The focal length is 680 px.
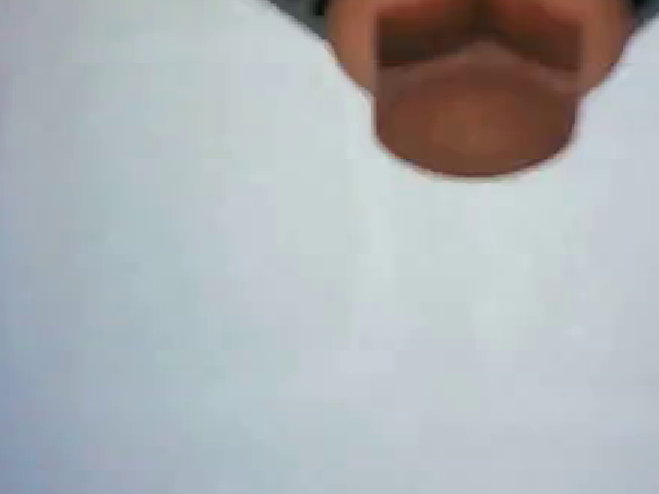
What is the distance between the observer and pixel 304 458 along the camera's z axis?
244 millimetres

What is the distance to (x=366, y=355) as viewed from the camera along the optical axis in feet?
0.746

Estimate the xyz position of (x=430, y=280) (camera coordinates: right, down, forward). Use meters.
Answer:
(0.031, 0.010, 0.217)

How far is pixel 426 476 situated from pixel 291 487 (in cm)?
4.8

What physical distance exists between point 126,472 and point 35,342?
59 millimetres

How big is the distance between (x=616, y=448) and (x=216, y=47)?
190 mm

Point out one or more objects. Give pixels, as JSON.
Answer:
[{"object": "bolt", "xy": [475, 72]}]

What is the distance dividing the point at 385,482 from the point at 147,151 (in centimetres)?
14.3

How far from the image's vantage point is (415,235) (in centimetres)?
21.0

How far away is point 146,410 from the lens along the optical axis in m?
0.233

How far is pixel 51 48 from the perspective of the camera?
181 mm

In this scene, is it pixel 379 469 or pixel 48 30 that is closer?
pixel 48 30

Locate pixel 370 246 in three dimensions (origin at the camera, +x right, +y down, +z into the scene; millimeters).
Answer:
(13, 0, 211)

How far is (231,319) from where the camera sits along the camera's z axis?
220 millimetres

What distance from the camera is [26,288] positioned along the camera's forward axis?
212 millimetres

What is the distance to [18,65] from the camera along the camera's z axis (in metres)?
0.182
